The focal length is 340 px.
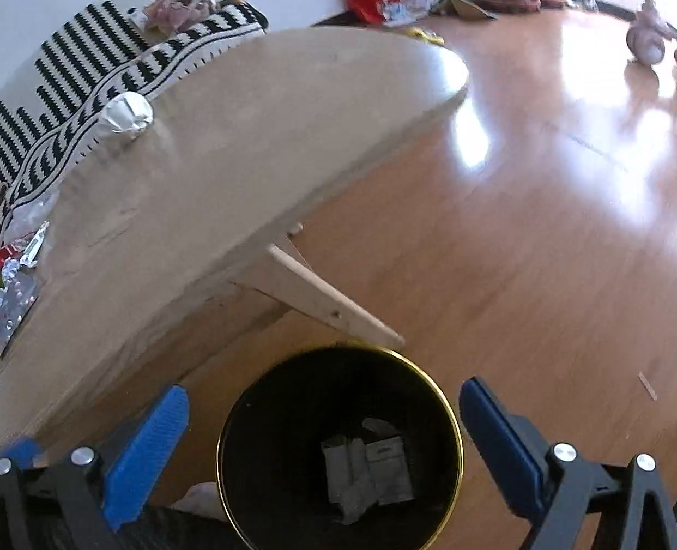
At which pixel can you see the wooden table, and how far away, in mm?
(242,153), 237 mm

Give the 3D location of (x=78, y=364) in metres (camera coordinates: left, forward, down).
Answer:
(0.180, 0.174, 0.060)

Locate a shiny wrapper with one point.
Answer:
(2,295)

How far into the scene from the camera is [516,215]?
0.677 m

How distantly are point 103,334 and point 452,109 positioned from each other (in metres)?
0.287

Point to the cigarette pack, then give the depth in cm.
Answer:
[386, 466], 43.9 cm

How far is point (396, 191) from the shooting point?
2.658 ft

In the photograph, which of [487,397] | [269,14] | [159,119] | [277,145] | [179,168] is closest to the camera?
[487,397]

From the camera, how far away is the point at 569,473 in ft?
0.177

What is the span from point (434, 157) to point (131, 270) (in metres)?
0.817

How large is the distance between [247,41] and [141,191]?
1.388ft

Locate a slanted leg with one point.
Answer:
(324,300)

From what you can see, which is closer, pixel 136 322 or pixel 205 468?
pixel 136 322

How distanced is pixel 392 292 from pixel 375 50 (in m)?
0.464

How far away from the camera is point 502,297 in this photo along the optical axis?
0.590m

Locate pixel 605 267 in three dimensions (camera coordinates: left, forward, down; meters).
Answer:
(-0.575, 0.550, -0.025)

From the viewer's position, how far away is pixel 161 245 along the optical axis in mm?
207

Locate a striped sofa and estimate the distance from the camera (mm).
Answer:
(95, 60), 963 mm

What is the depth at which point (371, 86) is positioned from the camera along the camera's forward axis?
9.41 inches

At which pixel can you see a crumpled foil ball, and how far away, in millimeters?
(127, 115), 338 millimeters

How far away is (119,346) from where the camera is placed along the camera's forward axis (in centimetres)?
17.2

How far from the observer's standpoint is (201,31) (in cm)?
82.5

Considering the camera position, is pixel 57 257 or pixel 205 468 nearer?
pixel 57 257
